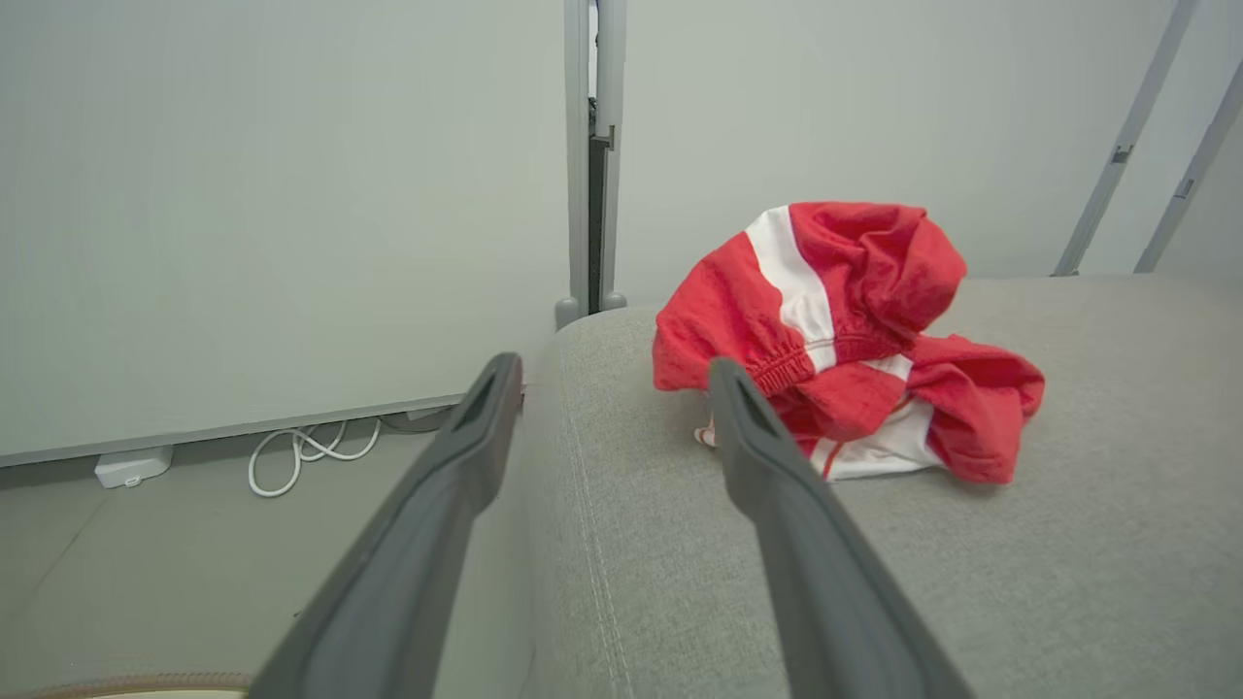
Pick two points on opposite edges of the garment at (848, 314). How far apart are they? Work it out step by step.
Real size ≈ 16.5 cm
Endpoints: (846, 477), (851, 204)
Size in the image = sqrt((851 - 846)^2 + (477 - 204)^2) = 273 px
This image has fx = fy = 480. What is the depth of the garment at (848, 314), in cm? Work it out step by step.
Depth = focal length * real size / size in the image = 480 * 16.5 / 273 = 29.0 cm
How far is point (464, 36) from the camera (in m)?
0.554
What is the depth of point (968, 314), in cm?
47.6
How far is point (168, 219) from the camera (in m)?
0.560
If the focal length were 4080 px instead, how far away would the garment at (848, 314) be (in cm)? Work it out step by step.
Depth = focal length * real size / size in the image = 4080 * 16.5 / 273 = 246.6 cm
